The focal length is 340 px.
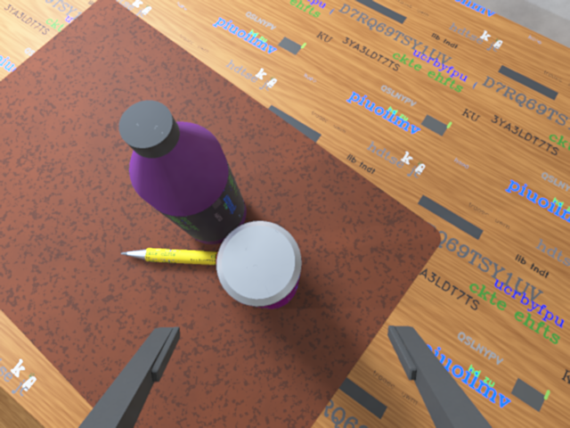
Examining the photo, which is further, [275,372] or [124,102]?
[124,102]

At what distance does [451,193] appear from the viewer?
14.18 inches

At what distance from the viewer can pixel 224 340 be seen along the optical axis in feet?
1.063

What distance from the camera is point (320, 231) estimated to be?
0.352m

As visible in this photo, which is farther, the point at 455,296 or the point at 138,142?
the point at 455,296

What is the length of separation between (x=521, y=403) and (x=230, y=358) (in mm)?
264

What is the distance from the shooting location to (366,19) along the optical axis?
16.78 inches

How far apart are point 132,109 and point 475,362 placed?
34.8 cm

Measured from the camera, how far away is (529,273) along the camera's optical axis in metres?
0.336

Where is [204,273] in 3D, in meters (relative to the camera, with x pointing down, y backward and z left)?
(0.059, -0.342, 0.081)

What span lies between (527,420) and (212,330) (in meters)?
0.292

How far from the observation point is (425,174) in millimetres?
367

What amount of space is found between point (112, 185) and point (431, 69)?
38.7cm

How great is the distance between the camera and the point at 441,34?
16.44 inches

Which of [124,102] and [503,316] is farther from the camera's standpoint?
[124,102]

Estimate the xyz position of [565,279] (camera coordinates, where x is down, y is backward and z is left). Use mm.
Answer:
(64, -334, -273)

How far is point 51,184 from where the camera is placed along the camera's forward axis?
37.2 centimetres
